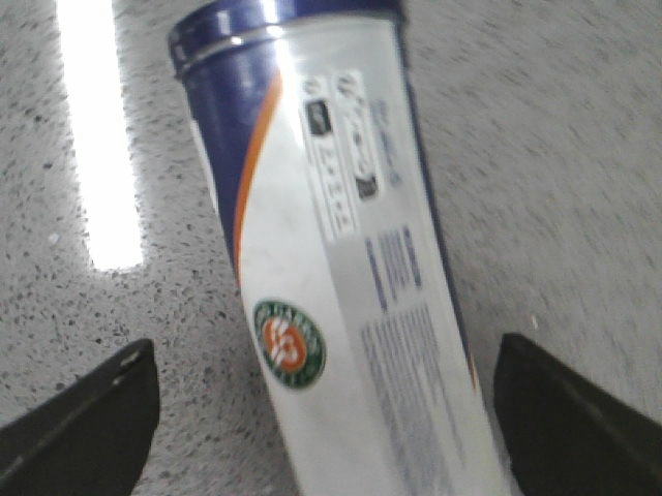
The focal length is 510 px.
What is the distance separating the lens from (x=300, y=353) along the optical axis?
150 millimetres

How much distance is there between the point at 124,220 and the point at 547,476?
16.7 centimetres

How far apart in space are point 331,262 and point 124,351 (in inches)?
2.32

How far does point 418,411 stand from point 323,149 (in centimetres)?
8.2

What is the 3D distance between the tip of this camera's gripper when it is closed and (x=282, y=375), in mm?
43

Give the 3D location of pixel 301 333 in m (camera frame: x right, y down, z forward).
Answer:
(-0.008, 0.028, 0.147)

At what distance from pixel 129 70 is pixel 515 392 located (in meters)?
0.17

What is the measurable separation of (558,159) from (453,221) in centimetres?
5.7

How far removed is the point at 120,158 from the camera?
197mm

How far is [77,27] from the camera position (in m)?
0.19

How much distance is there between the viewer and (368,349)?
14.7cm

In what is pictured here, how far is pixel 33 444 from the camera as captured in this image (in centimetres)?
7.3

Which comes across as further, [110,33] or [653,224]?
[653,224]

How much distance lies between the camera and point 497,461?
16.9cm

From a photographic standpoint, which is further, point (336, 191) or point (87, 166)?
point (87, 166)

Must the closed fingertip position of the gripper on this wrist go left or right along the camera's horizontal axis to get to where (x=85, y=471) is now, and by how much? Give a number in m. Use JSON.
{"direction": "left", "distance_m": 0.042}

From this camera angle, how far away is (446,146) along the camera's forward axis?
22.3 centimetres

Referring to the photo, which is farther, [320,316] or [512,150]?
[512,150]

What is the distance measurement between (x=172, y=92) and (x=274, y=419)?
140 mm

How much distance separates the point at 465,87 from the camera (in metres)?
0.22

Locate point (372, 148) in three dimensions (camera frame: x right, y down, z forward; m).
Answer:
(0.013, -0.024, 0.141)

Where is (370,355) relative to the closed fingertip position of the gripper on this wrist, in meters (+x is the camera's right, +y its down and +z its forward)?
(0.009, 0.003, 0.031)

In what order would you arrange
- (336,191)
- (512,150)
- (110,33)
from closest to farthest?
(336,191), (110,33), (512,150)

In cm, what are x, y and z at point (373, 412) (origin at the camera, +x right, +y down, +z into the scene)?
(1.4, 5.2, 15.0)

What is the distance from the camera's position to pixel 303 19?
132 mm

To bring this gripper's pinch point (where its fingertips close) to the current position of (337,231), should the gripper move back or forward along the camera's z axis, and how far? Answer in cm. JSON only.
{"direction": "forward", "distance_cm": 2.4}

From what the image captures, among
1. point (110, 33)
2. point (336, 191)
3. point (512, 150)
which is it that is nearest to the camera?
point (336, 191)
